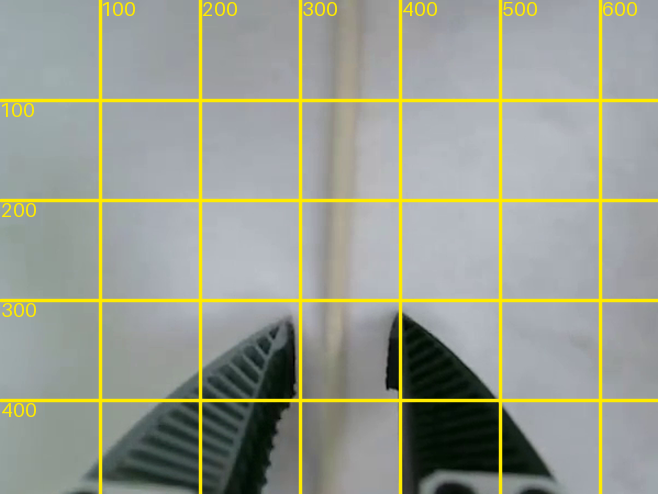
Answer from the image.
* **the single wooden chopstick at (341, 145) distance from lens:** 0.111 metres.
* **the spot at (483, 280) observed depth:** 0.115 metres.
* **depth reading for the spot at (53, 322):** 0.136 metres.
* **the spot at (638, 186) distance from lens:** 0.105 metres.
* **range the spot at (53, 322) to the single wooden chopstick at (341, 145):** 0.093 metres.
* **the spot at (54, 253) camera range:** 0.130 metres.
